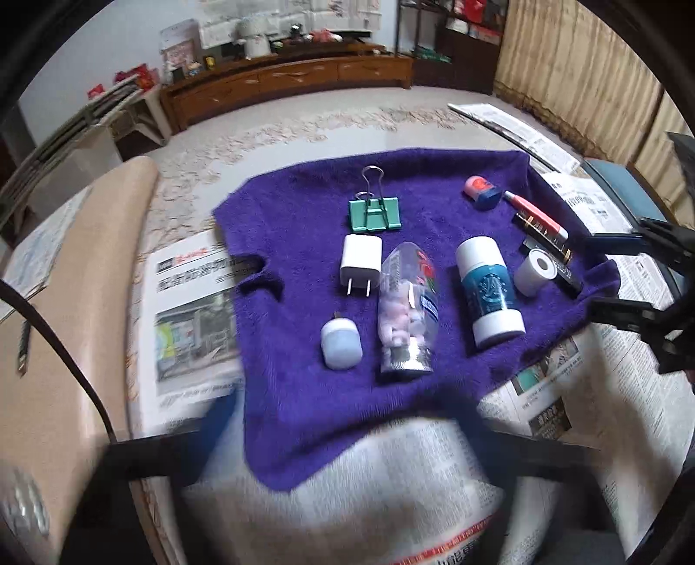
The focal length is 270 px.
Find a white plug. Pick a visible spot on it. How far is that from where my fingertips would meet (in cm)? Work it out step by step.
Where the fingertips would meet: pixel (342, 372), depth ≈ 13.1 cm
White plug: pixel (359, 264), depth ≈ 17.0 cm
Forward = object depth - fingertip depth = 17.0 - 13.1 = 3.9 cm
Right of the fingertips ≈ 1.1 cm
Down from the fingertips ≈ -5.9 cm
Distance = √(forward² + right² + down²) = √(3.9² + 1.1² + (-5.9)²) = 7.2 cm
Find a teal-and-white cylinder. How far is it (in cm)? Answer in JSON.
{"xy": [489, 291], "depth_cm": 15.2}
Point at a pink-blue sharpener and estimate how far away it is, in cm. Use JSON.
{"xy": [482, 191], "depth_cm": 22.4}
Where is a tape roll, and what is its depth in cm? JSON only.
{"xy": [535, 267], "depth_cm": 16.4}
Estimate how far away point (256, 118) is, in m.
1.287
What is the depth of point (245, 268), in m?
0.207
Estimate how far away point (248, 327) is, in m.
0.145
